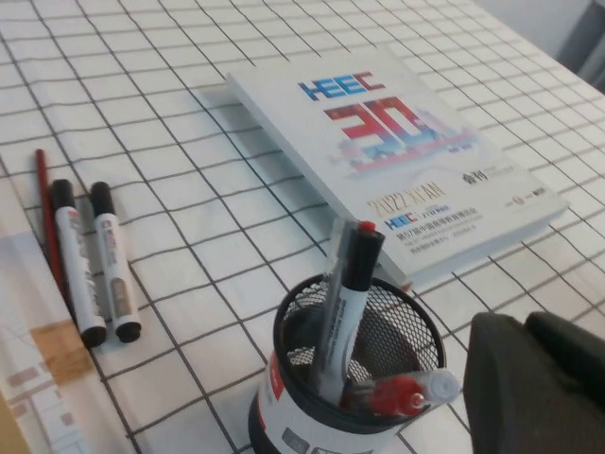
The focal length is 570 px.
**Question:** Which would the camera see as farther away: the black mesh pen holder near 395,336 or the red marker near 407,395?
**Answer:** The black mesh pen holder

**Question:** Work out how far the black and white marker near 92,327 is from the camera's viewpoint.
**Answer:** 0.353 meters

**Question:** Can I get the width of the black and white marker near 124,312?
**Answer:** 0.016 meters

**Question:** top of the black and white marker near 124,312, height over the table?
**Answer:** 0.016 meters

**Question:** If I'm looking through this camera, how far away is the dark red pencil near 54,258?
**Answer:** 0.391 meters

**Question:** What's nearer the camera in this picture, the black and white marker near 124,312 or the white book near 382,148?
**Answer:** The black and white marker

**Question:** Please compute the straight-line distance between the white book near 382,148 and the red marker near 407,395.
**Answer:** 0.338 meters

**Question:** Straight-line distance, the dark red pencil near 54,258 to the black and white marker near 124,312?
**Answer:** 0.069 meters

